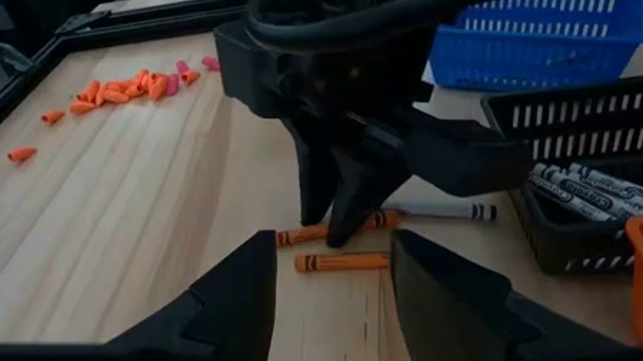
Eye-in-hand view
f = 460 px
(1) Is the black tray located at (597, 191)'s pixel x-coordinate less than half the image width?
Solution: no
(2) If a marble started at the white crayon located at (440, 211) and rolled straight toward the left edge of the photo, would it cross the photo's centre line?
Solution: yes
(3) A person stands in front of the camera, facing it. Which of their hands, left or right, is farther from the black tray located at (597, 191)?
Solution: right
